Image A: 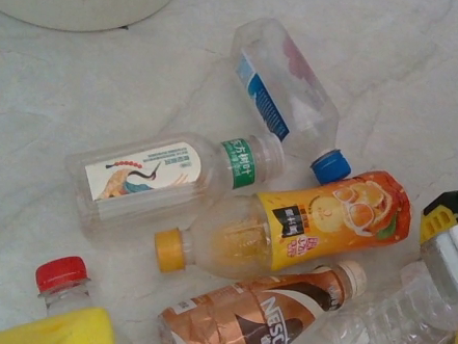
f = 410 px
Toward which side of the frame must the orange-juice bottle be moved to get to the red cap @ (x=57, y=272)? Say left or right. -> left
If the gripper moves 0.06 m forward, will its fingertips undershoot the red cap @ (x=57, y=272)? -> yes
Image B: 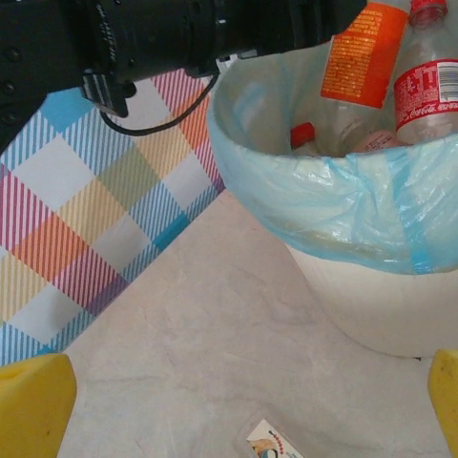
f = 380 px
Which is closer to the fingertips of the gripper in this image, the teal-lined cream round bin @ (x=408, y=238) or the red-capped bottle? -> the teal-lined cream round bin
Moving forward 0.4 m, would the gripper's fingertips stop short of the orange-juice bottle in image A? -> no
